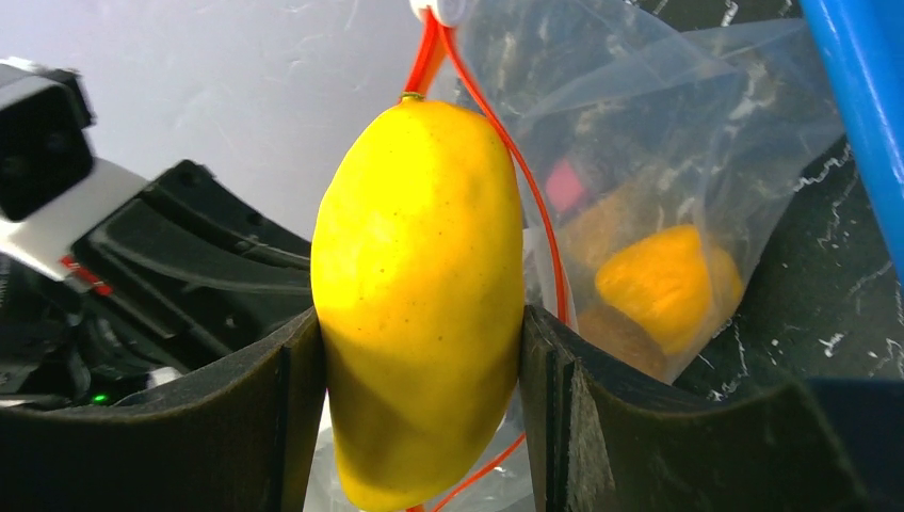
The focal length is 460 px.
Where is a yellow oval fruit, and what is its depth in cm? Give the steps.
Position in the image: (416, 242)
Endpoints: (315, 308), (522, 300)
Size in pixels = √((522 - 315)² + (308 - 300)²) = 207 px
Real size ≈ 5.5 cm
Distance = focal length · real size / size in pixels = 460 · 5.5 / 207 = 12.2 cm
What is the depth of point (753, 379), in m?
0.32
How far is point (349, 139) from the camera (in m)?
0.63
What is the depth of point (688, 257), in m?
0.28
